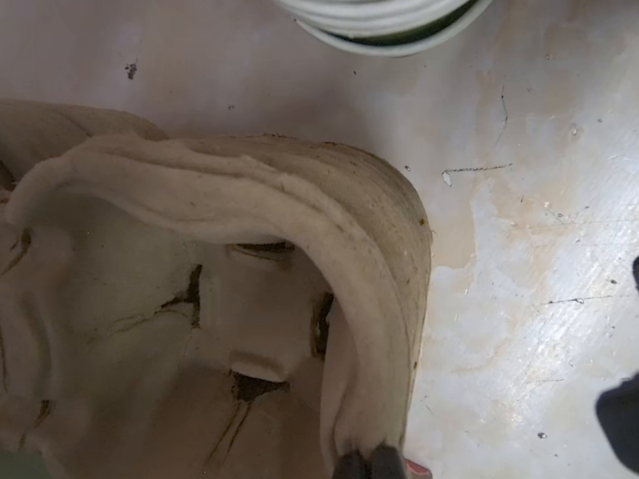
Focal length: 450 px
1. Which is nearer to us in this shot, the spot at (386, 356) or the top carrier at (145, 302)?
the spot at (386, 356)
2. Would you say the spot at (556, 10) lies more than 10cm from where the camera is? (Y/N)
Y
3. Which object has the greater depth, the spot at (610, 146) or the spot at (193, 203)?
the spot at (610, 146)
